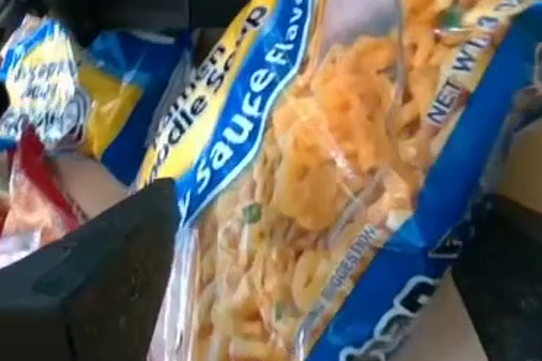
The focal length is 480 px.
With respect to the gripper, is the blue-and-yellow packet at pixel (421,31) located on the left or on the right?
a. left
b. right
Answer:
b
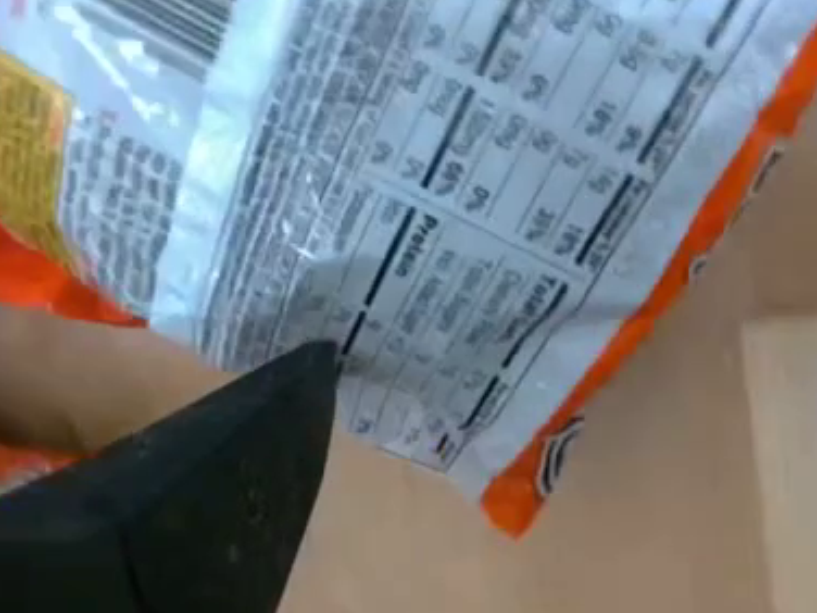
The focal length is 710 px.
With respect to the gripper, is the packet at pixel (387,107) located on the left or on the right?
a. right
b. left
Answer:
b
